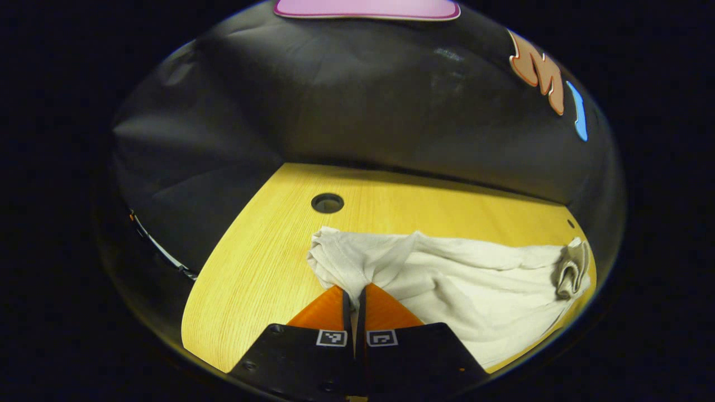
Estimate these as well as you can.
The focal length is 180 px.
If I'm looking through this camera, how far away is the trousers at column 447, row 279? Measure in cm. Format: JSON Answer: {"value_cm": 15.4}
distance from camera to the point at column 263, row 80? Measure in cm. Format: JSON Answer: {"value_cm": 17.0}
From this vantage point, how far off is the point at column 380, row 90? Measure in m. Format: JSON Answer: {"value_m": 0.195}
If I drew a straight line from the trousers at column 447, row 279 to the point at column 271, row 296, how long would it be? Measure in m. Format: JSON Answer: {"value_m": 0.184}
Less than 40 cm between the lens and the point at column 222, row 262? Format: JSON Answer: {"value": true}
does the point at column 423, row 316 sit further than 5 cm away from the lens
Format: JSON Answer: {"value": true}
